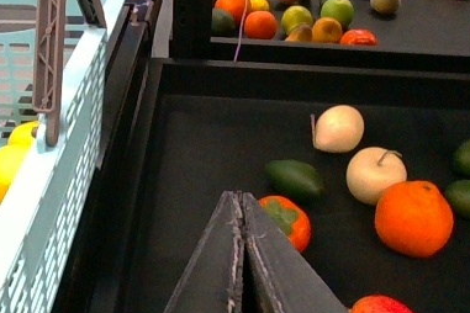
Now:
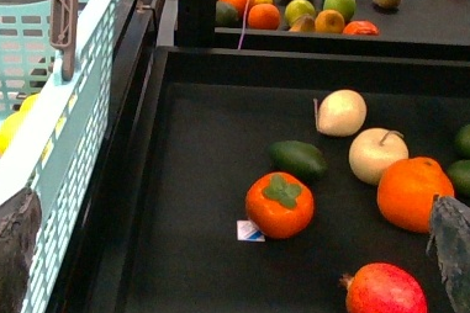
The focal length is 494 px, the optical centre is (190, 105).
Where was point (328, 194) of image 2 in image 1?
[325, 214]
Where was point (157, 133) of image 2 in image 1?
[151, 151]
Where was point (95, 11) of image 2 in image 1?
[83, 57]
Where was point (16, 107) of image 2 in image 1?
[5, 135]
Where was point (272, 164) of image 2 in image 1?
[268, 185]
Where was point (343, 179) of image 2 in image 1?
[340, 198]
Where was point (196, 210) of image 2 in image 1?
[191, 233]
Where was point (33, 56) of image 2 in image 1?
[21, 83]
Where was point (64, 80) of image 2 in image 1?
[49, 147]
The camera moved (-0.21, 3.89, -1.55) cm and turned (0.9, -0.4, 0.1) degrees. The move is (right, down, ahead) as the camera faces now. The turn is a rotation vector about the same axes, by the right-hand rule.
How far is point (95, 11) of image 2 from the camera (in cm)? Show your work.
Same point in image 1: (83, 57)
Lens distortion: small
Corrected for the turn = (83, 57) rotated by (-0.9, 0.4, -0.1) degrees = (87, 65)
Disparity in y = 65 - 11 = 54 px
Pixels from centre = 65 - 105 = -40 px
Depth = (focal length * move down - pixels from centre * move ahead) / disparity = (494 * 3.89 - (-40) * (-1.55)) / 54 = (1921.66 - 62) / 54 = 1859.66 / 54 = 34.4 cm
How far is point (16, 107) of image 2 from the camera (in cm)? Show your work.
Same point in image 1: (5, 135)
Lens distortion: small
Corrected for the turn = (5, 135) rotated by (-0.9, 0.4, -0.1) degrees = (9, 143)
Disparity in y = 143 - 107 = 36 px
Pixels from centre = 143 - 105 = 38 px
Depth = (focal length * move down - pixels from centre * move ahead) / disparity = (494 * 3.89 - 38 * (-1.55)) / 36 = (1921.66 - (-58.9)) / 36 = 1980.56 / 36 = 55.0 cm
